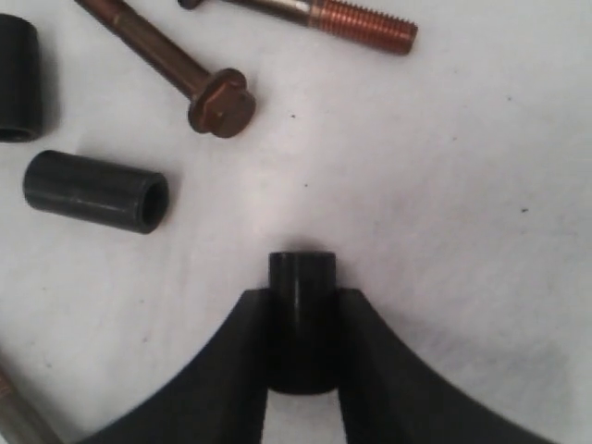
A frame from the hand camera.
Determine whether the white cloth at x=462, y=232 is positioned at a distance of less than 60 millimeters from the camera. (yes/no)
No.
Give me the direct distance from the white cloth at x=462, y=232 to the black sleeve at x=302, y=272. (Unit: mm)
46 millimeters.
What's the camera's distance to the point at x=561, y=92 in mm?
121 millimeters.
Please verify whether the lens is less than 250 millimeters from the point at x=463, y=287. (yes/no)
Yes.
